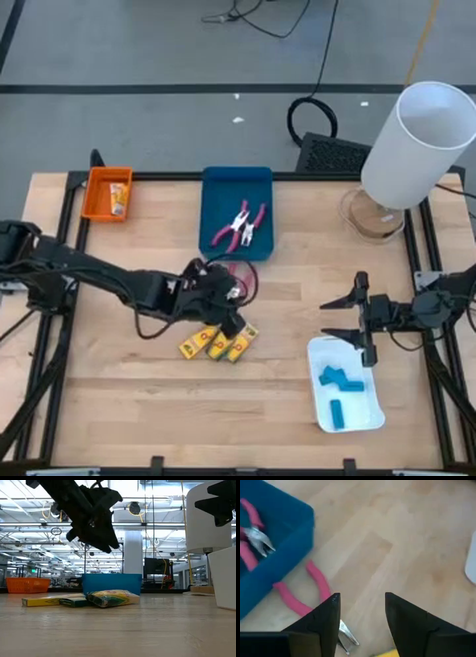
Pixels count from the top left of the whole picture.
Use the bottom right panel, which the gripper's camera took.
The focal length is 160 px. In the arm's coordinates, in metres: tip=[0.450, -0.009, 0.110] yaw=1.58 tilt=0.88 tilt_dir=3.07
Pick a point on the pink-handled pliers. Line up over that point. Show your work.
Pink-handled pliers: at (293, 601)
Where the gripper would land: (346, 628)
Gap right in the image ≈ -0.071 m
Gap up in the image ≈ 0.032 m
Image right, in the arm's axes = (cos(yaw), sin(yaw)) = (cos(1.58), sin(1.58)) = (-0.009, 1.000)
Image up, in the arm's axes = (-sin(yaw), cos(yaw)) = (-1.000, -0.009)
Move = gap right × image right + gap up × image up = -0.071 × (-0.009, 1.000) + 0.032 × (-1.000, -0.009) = (-0.031, -0.071) m
New position = tip + move = (0.450, -0.009) + (-0.031, -0.071) = (0.419, -0.080) m
Length of the move = √((-0.031)² + (-0.071)²) = 0.077 m
Lined up to begin with (within 0.02 m)? 0.077 ≥ 0.02, so no
